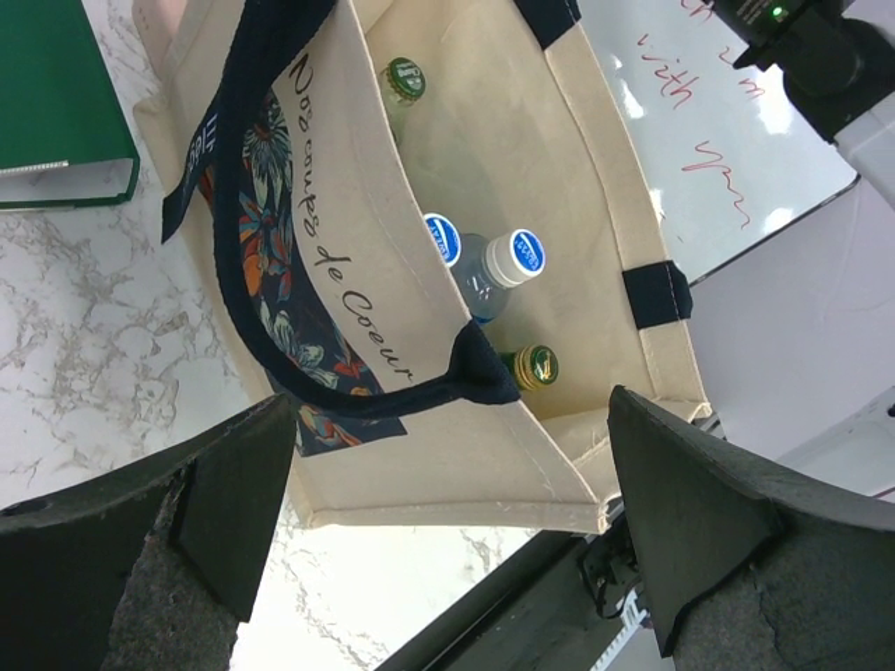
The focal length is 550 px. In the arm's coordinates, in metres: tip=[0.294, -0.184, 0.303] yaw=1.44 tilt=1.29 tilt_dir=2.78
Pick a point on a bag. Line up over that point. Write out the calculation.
Bag: at (340, 297)
Where the gripper would land: (187, 479)
Error right in the image ≈ 0.018 m
Error up in the image ≈ 0.076 m
Image right, in the arm's axes = (cos(yaw), sin(yaw)) = (cos(1.44), sin(1.44)) = (0.130, 0.991)
Image up, in the arm's axes = (-sin(yaw), cos(yaw)) = (-0.991, 0.130)
Move = error right × image right + error up × image up = 0.018 × (0.130, 0.991) + 0.076 × (-0.991, 0.130) = (-0.073, 0.028) m
Goal = tip + move = (0.294, -0.184) + (-0.073, 0.028) = (0.221, -0.156) m
Distance to move = √((-0.073)² + 0.028²) = 0.078 m
Already lined up (within 0.02 m)? 0.078 ≥ 0.02, so no
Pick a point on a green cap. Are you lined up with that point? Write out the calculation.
Green cap: at (406, 76)
Where the gripper would land: (187, 479)
Error right in the image ≈ 0.054 m
Error up in the image ≈ 0.237 m
Image right, in the arm's axes = (cos(yaw), sin(yaw)) = (cos(1.44), sin(1.44)) = (0.130, 0.991)
Image up, in the arm's axes = (-sin(yaw), cos(yaw)) = (-0.991, 0.130)
Move = error right × image right + error up × image up = 0.054 × (0.130, 0.991) + 0.237 × (-0.991, 0.130) = (-0.228, 0.084) m
Goal = tip + move = (0.294, -0.184) + (-0.228, 0.084) = (0.066, -0.100) m
Distance to move = √((-0.228)² + 0.084²) = 0.243 m
Lined up (within 0.02 m)? 0.243 ≥ 0.02, so no
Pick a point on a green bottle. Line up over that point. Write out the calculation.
Green bottle: at (533, 366)
Where the gripper would land: (187, 479)
Error right in the image ≈ 0.145 m
Error up in the image ≈ 0.061 m
Image right, in the arm's axes = (cos(yaw), sin(yaw)) = (cos(1.44), sin(1.44)) = (0.130, 0.991)
Image up, in the arm's axes = (-sin(yaw), cos(yaw)) = (-0.991, 0.130)
Move = error right × image right + error up × image up = 0.145 × (0.130, 0.991) + 0.061 × (-0.991, 0.130) = (-0.042, 0.152) m
Goal = tip + move = (0.294, -0.184) + (-0.042, 0.152) = (0.252, -0.032) m
Distance to move = √((-0.042)² + 0.152²) = 0.158 m
Already lined up (within 0.02 m)? 0.158 ≥ 0.02, so no
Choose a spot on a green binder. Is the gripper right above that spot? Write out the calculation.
Green binder: at (66, 143)
Where the gripper would land: (187, 479)
Error right in the image ≈ -0.106 m
Error up in the image ≈ 0.173 m
Image right, in the arm's axes = (cos(yaw), sin(yaw)) = (cos(1.44), sin(1.44)) = (0.130, 0.991)
Image up, in the arm's axes = (-sin(yaw), cos(yaw)) = (-0.991, 0.130)
Move = error right × image right + error up × image up = -0.106 × (0.130, 0.991) + 0.173 × (-0.991, 0.130) = (-0.185, -0.083) m
Goal = tip + move = (0.294, -0.184) + (-0.185, -0.083) = (0.109, -0.267) m
Distance to move = √((-0.185)² + (-0.083)²) = 0.203 m
Lined up (within 0.02 m)? 0.203 ≥ 0.02, so no
